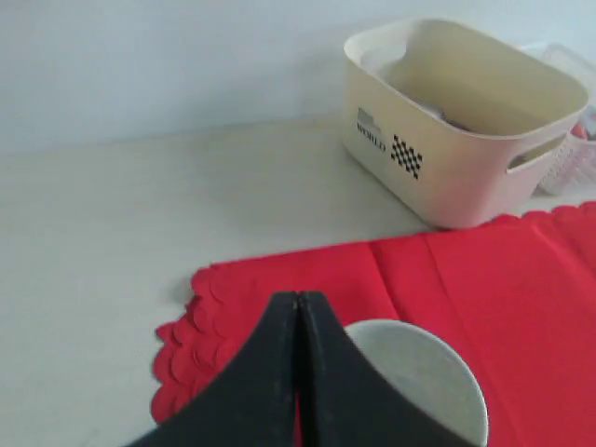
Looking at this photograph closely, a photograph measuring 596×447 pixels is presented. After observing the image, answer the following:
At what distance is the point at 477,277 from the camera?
1.525 feet

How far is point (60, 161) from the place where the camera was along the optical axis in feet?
1.96

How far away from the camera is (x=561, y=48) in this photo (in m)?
0.66

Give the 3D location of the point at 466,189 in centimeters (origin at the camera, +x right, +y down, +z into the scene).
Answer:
(16.8, -1.3, 45.4)

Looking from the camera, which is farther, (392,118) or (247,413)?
(392,118)

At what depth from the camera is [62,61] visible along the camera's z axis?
53.4 centimetres

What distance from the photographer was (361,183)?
0.57m

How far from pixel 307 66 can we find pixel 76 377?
448 mm

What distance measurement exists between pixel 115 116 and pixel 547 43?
62.7cm

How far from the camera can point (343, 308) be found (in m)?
0.44

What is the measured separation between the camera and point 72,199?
1.797 ft

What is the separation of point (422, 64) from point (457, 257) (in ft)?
0.93

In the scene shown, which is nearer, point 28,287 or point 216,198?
point 28,287

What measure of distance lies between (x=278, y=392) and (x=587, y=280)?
0.49m

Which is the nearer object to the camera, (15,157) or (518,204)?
(518,204)

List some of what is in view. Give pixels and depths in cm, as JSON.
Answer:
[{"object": "cloth", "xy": [521, 308], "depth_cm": 44.0}, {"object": "bowl", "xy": [419, 373], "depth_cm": 38.7}]

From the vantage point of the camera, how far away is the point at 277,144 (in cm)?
62.7

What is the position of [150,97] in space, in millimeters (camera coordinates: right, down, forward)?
(-187, -136, 592)
